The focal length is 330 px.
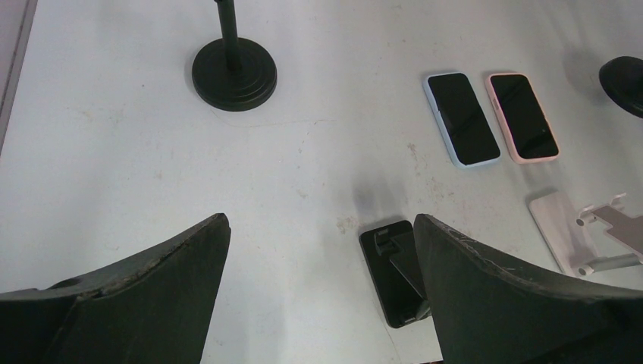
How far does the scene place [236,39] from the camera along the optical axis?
386mm

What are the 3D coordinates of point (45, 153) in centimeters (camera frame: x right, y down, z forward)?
(-32.5, -3.4, 37.6)

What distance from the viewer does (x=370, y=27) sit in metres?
0.517

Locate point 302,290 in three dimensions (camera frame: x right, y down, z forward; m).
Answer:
(-0.025, 0.122, 0.371)

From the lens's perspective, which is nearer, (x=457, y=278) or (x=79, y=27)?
(x=457, y=278)

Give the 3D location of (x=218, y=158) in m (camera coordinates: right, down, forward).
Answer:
(-0.131, -0.031, 0.407)

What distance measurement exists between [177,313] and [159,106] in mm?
386

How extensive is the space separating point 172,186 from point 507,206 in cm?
43.9

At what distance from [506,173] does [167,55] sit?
1.652 feet

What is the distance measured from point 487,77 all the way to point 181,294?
0.545 metres

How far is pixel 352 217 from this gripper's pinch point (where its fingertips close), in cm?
26.3

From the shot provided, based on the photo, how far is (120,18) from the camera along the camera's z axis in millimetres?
452

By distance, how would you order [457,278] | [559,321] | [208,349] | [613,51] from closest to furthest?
[559,321], [457,278], [208,349], [613,51]

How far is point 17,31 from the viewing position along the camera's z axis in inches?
17.02

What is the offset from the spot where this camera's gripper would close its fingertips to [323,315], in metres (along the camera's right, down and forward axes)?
(0.002, 0.131, 0.216)

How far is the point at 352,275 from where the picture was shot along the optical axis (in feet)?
1.261

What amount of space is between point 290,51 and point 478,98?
29.6 centimetres

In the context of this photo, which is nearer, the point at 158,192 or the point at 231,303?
the point at 231,303

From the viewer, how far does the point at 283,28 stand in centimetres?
49.0

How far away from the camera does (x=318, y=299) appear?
0.370 metres

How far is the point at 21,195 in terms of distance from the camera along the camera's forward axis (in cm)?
35.8

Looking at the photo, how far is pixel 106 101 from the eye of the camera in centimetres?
40.9

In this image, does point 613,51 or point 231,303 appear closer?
point 231,303

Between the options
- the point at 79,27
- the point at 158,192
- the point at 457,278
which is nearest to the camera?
the point at 457,278

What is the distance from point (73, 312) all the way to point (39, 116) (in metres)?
0.458

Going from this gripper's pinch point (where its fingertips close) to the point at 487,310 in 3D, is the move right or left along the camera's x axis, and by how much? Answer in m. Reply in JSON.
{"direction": "right", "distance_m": 0.044}

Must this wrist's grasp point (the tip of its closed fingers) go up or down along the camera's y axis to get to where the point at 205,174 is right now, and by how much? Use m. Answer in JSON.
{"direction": "up", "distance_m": 0.027}
